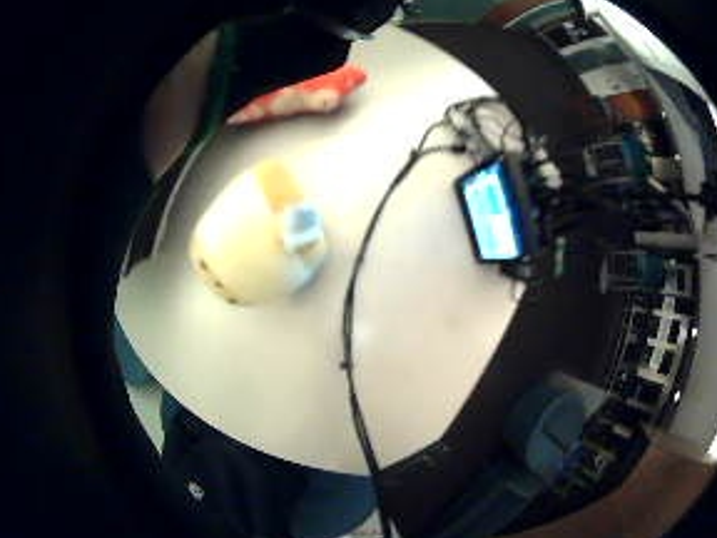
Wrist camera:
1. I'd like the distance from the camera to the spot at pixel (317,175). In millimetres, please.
222 mm.
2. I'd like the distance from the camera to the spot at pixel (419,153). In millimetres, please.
233 mm.
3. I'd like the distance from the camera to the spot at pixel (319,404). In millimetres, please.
232 mm.
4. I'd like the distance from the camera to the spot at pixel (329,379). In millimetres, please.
233 mm.
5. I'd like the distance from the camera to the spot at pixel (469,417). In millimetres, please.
257 mm.
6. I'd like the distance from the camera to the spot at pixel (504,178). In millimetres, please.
150 mm.
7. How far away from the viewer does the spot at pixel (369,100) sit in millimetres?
Looks like 225 mm.
